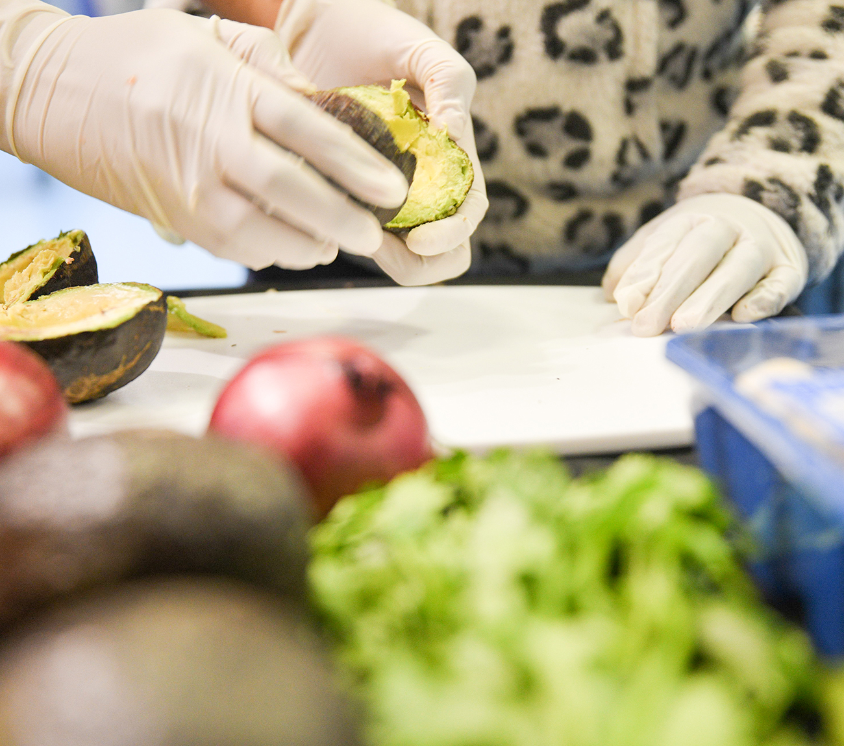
Measured in 3D, the distance from pixel (515, 22) to the white latex glove at (706, 264) is 18.5 centimetres.
The distance from the camera to the white latex glove at (706, 264) minus the distance to pixel (507, 530) comes out to 26.3 centimetres.
The segment joining pixel (507, 530) and pixel (442, 225) has a length of 28.1 centimetres.
Pixel (617, 99) appears at a camera distance of 61.4 centimetres.
Looking through the camera, pixel (515, 22) is about 60.2 centimetres away.
In this image, the depth of pixel (442, 225) is roughly 53.1 centimetres.
